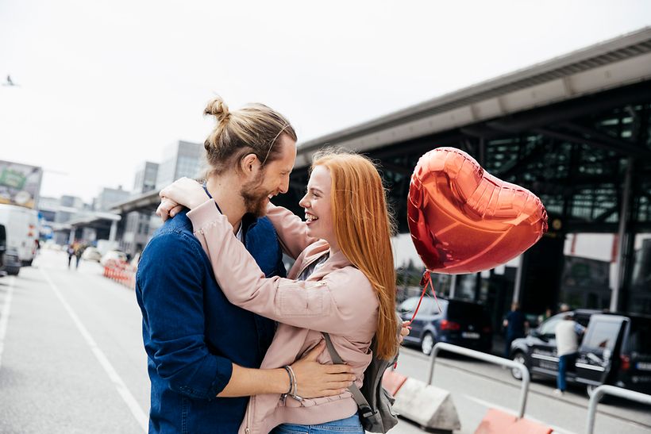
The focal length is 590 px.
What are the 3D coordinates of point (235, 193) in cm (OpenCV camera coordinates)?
(-33, -8, 214)

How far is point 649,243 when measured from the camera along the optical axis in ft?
56.9

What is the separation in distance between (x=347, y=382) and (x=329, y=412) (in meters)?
0.13

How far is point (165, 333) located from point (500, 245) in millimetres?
1390

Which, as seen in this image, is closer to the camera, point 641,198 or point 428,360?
point 428,360

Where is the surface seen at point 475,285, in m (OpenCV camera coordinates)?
(5.99, 2.73, 23.44)

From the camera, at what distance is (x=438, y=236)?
8.15ft

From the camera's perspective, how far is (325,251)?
7.70 ft

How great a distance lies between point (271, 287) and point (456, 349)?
6.28 metres

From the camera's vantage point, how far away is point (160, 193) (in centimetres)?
205

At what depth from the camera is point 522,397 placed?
666cm

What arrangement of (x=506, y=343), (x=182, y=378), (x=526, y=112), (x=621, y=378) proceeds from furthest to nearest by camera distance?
(x=506, y=343) → (x=526, y=112) → (x=621, y=378) → (x=182, y=378)

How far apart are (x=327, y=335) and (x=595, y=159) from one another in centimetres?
1950

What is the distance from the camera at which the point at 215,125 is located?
2139 millimetres

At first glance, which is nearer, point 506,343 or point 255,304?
point 255,304

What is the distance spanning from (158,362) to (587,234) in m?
20.1

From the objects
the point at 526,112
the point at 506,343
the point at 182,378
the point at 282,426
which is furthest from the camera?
the point at 506,343

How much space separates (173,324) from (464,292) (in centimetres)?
2322

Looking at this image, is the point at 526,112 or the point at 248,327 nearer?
the point at 248,327

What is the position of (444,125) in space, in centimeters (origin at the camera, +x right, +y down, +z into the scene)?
(300, -229, 1473)

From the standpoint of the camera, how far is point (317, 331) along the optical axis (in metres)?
2.05

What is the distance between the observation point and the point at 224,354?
1947 millimetres

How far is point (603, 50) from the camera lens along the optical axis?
9.37 meters
